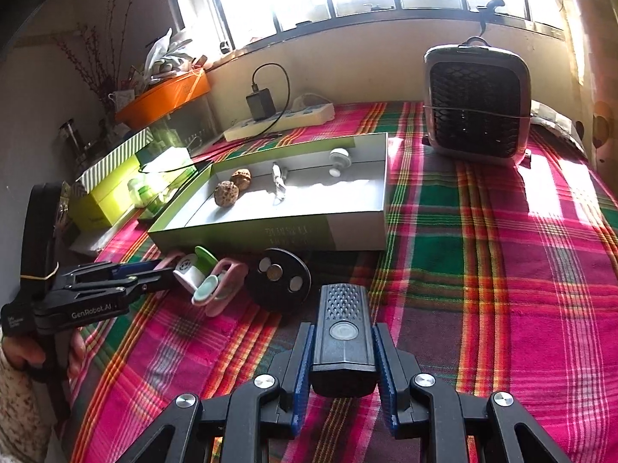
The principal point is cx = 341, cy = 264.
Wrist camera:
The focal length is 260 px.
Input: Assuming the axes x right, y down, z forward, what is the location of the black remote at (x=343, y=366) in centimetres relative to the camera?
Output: (0.1, 3.8, 9.2)
